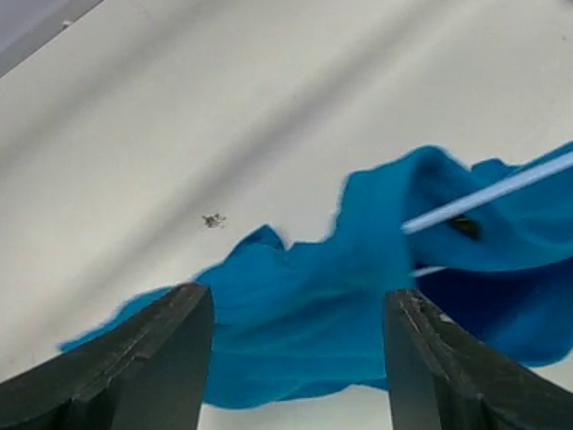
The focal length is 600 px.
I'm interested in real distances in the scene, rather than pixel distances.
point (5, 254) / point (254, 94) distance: 0.275m.
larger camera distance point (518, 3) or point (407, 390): Point (518, 3).
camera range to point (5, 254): 0.560m.
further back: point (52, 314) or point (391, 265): Point (52, 314).
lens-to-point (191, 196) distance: 0.559m.
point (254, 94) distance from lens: 0.583m.
